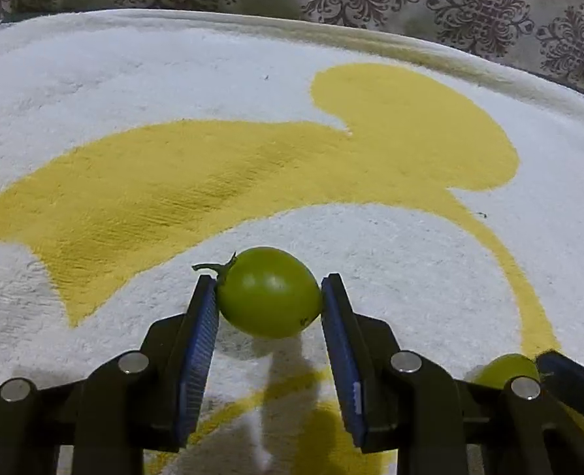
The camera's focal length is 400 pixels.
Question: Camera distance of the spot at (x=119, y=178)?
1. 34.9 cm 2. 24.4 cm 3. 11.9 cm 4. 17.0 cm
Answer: 4. 17.0 cm

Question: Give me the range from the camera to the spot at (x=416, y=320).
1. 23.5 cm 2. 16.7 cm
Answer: 2. 16.7 cm

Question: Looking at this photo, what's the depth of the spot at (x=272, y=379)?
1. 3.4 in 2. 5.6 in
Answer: 2. 5.6 in

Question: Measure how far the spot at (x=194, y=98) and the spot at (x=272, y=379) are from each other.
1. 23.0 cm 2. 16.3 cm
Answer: 2. 16.3 cm

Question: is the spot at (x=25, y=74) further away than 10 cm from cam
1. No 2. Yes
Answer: 2. Yes

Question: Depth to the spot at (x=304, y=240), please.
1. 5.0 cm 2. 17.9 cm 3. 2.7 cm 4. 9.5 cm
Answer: 2. 17.9 cm

